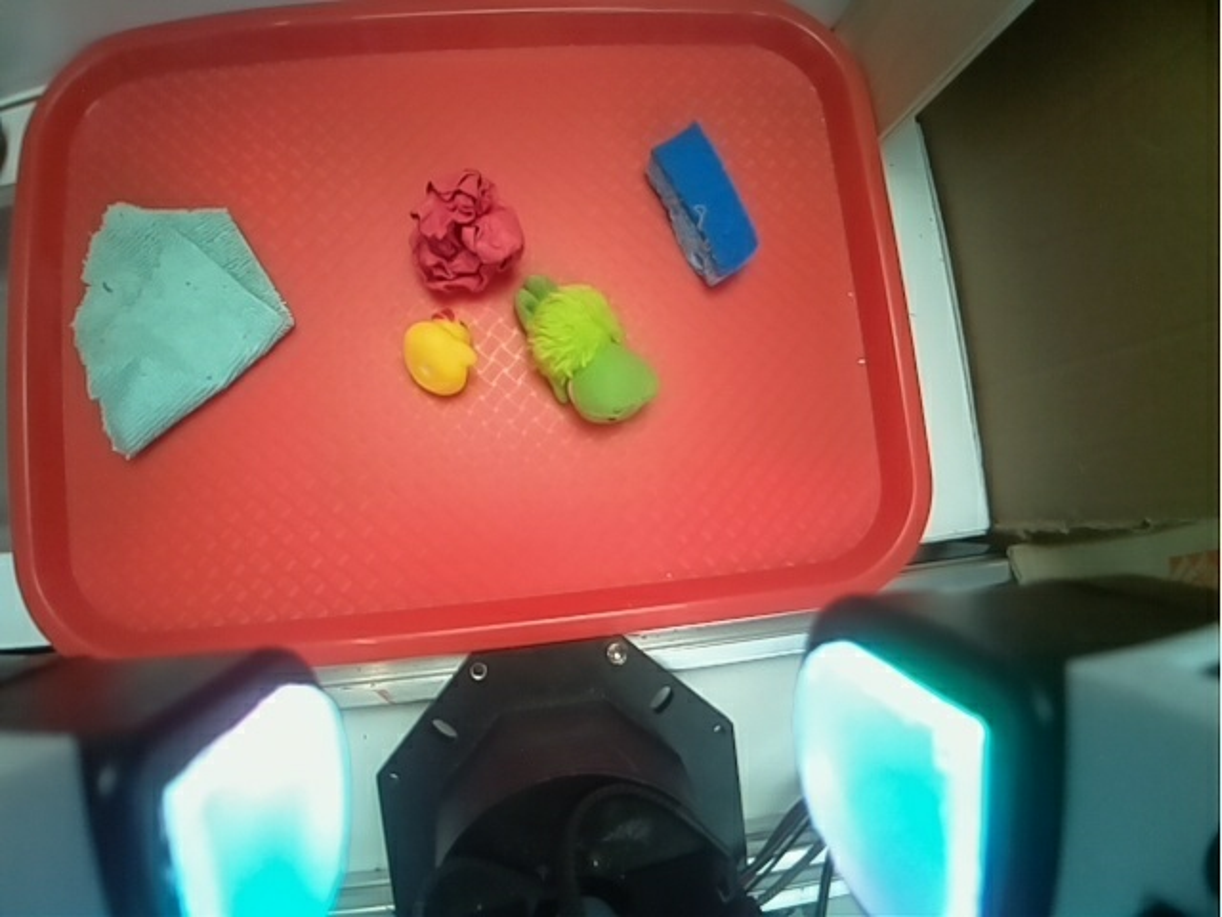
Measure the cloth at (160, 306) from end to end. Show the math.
True size ≈ 8.6 cm
Edge pixels: (81, 356), (252, 250)
Apparent size = sqrt((252 - 81)^2 + (356 - 250)^2) = 201 px
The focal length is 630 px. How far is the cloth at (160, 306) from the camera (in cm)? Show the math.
Distance = focal length * true size / apparent size = 630 * 8.6 / 201 = 27.0 cm
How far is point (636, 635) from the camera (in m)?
0.27
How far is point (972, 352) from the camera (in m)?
0.30
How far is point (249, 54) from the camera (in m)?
0.27
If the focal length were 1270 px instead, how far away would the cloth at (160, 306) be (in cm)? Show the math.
Distance = focal length * true size / apparent size = 1270 * 8.6 / 201 = 54.3 cm
